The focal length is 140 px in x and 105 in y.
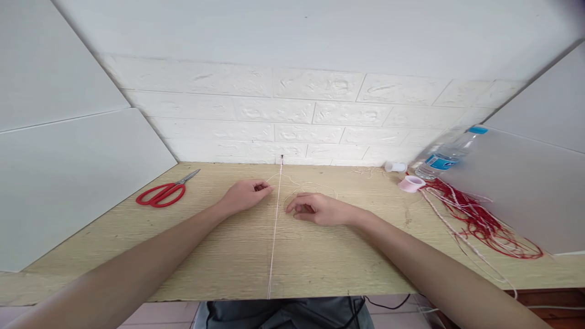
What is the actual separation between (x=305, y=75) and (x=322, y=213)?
1.226 ft

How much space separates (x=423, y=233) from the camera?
320 millimetres

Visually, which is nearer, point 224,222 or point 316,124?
point 224,222

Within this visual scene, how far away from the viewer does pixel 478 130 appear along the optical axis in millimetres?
373

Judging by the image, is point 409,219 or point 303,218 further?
point 409,219

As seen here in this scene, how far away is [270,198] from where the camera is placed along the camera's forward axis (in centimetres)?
37.2

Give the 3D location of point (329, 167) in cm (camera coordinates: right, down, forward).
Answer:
(11.9, 1.4, 51.2)

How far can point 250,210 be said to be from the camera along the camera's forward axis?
339mm

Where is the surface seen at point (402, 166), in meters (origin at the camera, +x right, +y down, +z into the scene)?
(0.359, 0.009, 0.487)

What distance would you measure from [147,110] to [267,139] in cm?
30.1

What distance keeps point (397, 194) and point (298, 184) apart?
288mm

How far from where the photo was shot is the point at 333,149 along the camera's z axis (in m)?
0.467

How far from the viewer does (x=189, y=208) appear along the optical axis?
0.342 metres

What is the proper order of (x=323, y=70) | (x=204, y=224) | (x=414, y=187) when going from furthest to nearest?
(x=414, y=187) → (x=323, y=70) → (x=204, y=224)

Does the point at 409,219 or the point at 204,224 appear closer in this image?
the point at 204,224

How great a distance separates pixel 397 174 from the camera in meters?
0.504

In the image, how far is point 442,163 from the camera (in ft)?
1.449

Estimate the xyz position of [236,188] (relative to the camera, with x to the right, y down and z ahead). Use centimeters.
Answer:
(-13.0, 6.9, 31.6)

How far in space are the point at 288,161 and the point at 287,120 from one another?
0.190 meters

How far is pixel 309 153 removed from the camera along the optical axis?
479 mm

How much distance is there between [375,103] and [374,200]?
330mm

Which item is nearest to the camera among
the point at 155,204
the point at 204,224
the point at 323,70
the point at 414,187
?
the point at 204,224

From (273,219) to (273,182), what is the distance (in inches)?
5.69
